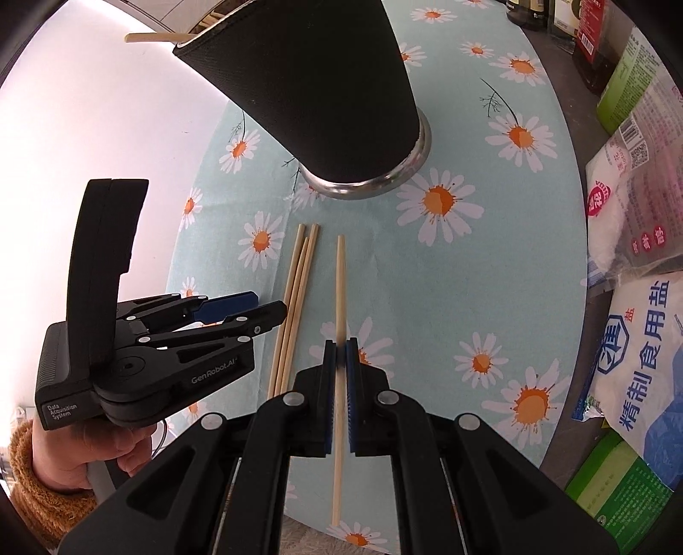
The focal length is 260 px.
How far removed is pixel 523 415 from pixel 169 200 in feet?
5.175

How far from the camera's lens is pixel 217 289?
246mm

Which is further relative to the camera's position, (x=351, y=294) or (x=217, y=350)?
(x=351, y=294)

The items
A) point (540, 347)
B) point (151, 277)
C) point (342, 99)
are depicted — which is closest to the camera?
point (342, 99)

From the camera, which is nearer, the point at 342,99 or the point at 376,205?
the point at 342,99

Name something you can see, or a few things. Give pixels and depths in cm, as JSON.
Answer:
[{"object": "tall black utensil holder", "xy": [325, 94], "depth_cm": 10.2}]

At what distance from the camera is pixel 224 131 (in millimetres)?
286

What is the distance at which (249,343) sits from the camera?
12.6cm

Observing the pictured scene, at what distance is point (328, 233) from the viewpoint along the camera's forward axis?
0.666 ft

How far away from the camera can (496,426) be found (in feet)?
0.445

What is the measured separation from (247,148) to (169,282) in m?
0.193

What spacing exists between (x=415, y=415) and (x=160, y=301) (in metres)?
0.192

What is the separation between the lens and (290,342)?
0.202m

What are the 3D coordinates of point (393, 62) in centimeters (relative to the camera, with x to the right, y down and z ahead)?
(2.9, -11.7, 10.0)

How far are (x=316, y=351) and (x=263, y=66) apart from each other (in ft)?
0.608

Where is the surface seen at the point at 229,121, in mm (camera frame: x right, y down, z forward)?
(-149, -221, 286)

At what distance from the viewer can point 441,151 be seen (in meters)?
0.174

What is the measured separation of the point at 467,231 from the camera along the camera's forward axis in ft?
0.531
